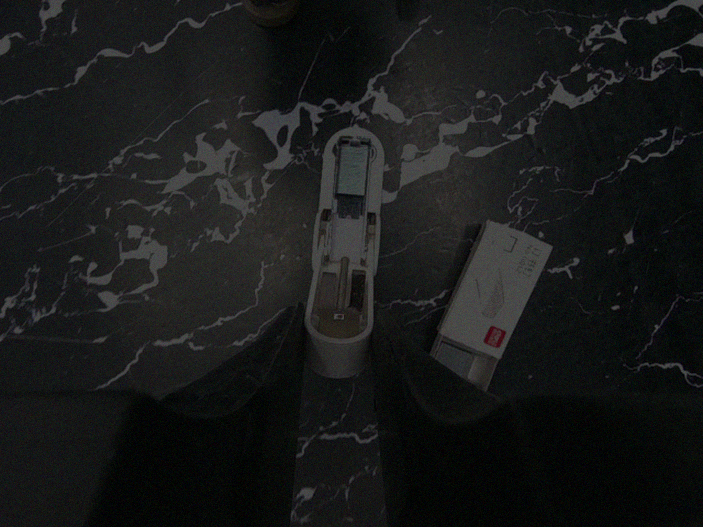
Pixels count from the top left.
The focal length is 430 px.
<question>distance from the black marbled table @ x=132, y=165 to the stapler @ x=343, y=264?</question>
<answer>11.2 centimetres</answer>
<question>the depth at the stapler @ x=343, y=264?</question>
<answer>17.2 centimetres</answer>
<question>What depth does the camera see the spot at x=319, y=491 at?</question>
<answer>20.4 centimetres</answer>
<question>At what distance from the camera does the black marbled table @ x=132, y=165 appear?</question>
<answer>19.9 centimetres</answer>
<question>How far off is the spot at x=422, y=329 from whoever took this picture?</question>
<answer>20.3 centimetres</answer>
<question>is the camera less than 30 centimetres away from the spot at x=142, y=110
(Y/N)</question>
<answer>Y</answer>
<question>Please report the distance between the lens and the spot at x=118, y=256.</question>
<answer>20.0 centimetres</answer>
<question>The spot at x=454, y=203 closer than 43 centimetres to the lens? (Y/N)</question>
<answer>Y</answer>
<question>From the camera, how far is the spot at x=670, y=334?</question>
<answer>20.5 centimetres</answer>
